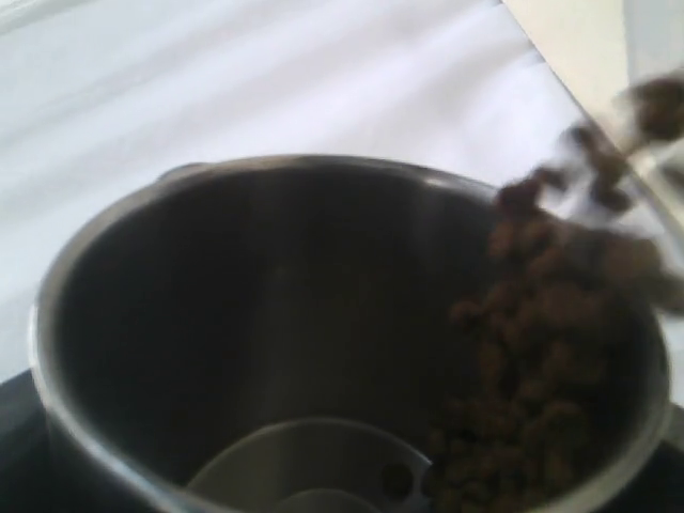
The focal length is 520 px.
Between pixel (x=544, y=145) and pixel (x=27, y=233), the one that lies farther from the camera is pixel (x=27, y=233).
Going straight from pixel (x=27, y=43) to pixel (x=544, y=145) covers 27.8 inches.
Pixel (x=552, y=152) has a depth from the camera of 20.0 inches.
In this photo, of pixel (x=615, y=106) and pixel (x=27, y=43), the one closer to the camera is pixel (x=615, y=106).
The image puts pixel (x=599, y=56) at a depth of 17.8 inches.
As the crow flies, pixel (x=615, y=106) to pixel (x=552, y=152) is 2.6 inches.
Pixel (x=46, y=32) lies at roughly 29.7 inches from the camera.
